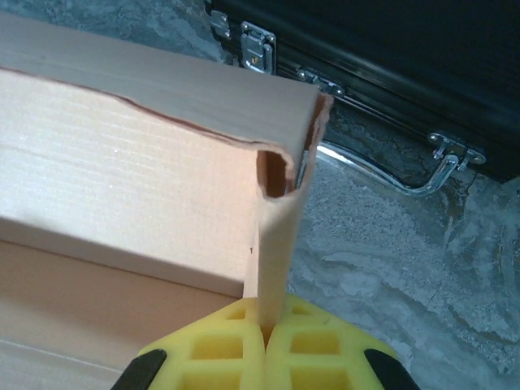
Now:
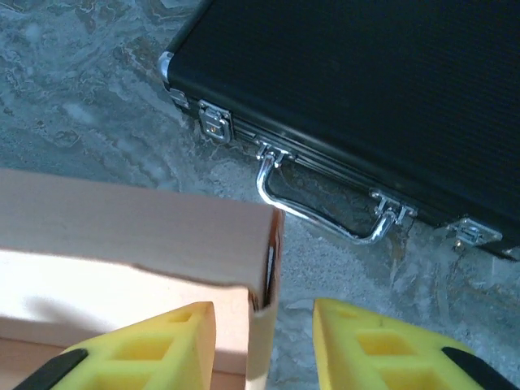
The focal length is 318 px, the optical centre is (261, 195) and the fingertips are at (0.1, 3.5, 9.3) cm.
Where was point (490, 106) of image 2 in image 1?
out of view
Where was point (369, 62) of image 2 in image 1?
out of view
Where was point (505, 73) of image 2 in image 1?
out of view
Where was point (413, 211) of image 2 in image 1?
[481, 156]
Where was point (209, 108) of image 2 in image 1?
[252, 31]
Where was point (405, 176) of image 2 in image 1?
[477, 107]
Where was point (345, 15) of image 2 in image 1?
out of view
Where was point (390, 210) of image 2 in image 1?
[452, 153]
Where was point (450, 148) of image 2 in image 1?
out of view
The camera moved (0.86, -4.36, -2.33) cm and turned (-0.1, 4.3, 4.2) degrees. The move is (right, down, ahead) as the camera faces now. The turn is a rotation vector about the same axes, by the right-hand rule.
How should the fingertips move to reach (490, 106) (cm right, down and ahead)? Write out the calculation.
Match in image 1: out of view, so can't triangulate
Estimated depth ≈ 20.8 cm
Right of the camera ≈ 15.2 cm
Down from the camera ≈ -5.9 cm
Offset = (right, down, depth) − fingertips = (15.2, -5.9, 20.8) − (0.1, 3.5, 9.3) = (15.1, -9.4, 11.5) cm
Between the fingers? no
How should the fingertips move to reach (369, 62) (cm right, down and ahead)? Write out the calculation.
Match in image 1: out of view, so can't triangulate
Estimated depth ≈ 21.9 cm
Right of the camera = (x − centre x) × depth / focal length = (369 − 261) × 21.9 / 318 = 7.4 cm
Down from the camera = (y − centre y) × depth / focal length = (62 − 195) × 21.9 / 318 = -9.2 cm
Offset = (right, down, depth) − fingertips = (7.4, -9.2, 21.9) − (0.1, 3.5, 9.3) = (7.3, -12.7, 12.6) cm
Between the fingers? no
